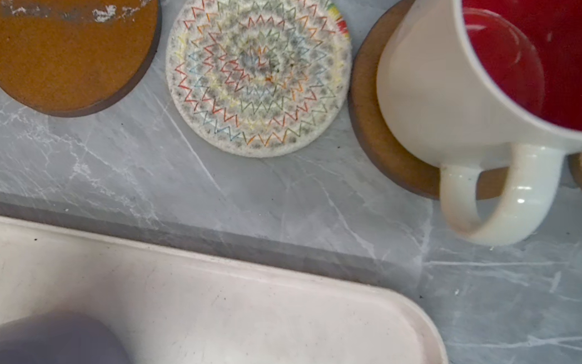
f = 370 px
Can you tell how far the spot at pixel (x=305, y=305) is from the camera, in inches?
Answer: 8.0 inches
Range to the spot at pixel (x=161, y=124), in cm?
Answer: 20.8 centimeters
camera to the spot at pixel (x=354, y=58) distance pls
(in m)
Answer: 0.224 meters
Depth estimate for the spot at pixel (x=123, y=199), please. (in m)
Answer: 0.201 meters
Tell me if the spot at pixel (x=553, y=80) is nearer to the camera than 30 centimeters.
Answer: Yes
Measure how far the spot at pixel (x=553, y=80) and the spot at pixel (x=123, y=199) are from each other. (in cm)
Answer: 22.5 centimeters
